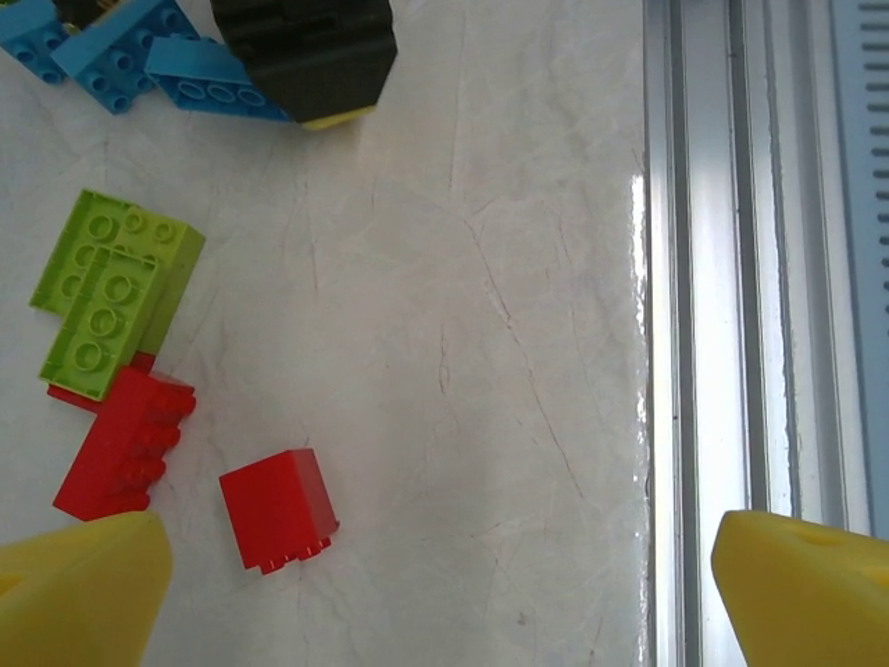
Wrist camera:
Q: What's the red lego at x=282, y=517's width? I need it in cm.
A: Maybe 4.0 cm.
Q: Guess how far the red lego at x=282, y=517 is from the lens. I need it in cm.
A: It's 21.5 cm away.
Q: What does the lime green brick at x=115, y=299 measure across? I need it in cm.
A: Close to 3.5 cm.
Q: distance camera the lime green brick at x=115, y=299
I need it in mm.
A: It's about 244 mm away.
